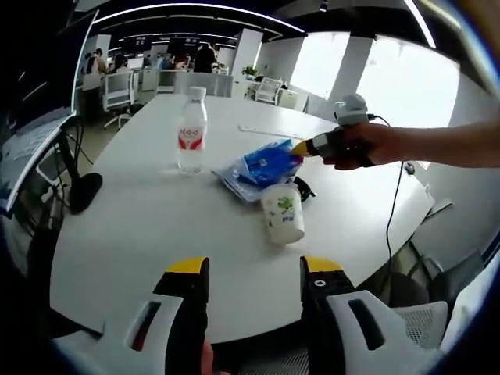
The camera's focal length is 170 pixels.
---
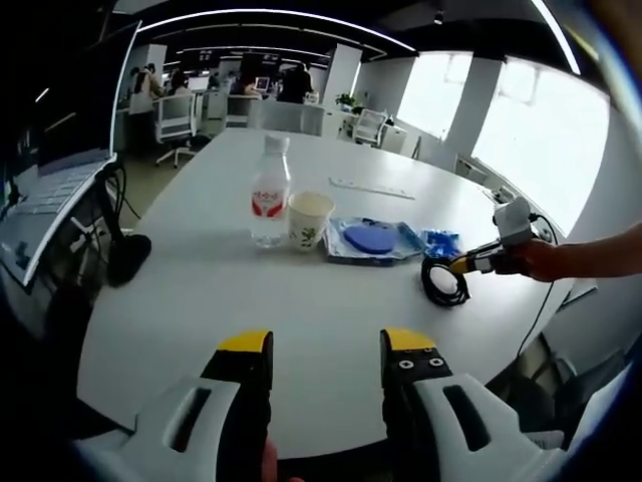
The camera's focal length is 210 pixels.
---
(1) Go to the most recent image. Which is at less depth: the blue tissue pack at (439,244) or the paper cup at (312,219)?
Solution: paper cup
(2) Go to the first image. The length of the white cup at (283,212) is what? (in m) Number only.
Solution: 0.097
